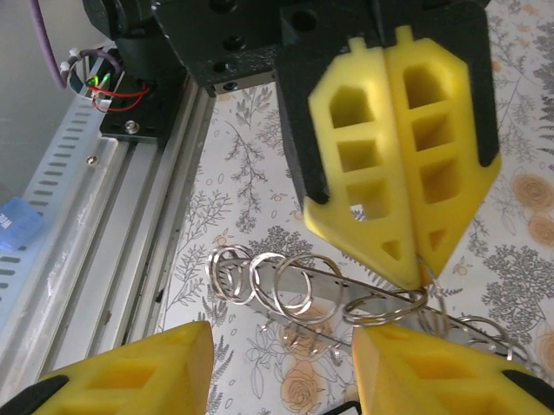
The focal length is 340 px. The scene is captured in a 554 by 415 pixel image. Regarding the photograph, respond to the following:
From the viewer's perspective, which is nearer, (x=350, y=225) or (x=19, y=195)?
(x=350, y=225)

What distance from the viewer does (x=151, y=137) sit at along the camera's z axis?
33.6 cm

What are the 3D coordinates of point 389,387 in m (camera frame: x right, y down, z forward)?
(0.022, 0.035, 0.065)

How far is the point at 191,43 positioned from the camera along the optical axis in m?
0.09

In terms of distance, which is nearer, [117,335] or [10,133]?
[117,335]

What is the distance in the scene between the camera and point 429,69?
3.20 inches

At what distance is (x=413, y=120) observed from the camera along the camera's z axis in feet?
0.27

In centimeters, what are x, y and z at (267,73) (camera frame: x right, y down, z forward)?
(-0.3, -4.6, 11.5)

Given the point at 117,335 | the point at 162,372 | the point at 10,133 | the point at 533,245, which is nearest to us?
the point at 162,372

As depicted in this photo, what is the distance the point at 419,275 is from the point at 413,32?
0.197ft

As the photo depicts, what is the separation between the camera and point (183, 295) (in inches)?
10.70

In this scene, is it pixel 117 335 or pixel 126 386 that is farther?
pixel 117 335

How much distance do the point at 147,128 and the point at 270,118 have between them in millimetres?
125

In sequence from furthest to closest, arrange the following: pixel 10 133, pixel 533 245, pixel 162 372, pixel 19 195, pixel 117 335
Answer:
pixel 10 133
pixel 19 195
pixel 533 245
pixel 117 335
pixel 162 372

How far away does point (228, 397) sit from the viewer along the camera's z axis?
0.24 metres

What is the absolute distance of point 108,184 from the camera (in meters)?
0.32

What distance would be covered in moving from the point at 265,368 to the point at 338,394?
2.15 inches

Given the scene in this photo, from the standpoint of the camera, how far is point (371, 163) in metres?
0.09

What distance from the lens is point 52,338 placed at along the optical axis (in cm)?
25.7

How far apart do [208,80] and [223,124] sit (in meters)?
0.25

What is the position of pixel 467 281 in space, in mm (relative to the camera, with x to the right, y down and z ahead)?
(156, 61, 276)

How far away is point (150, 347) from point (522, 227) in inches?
13.15

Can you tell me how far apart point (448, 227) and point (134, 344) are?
8.2 centimetres
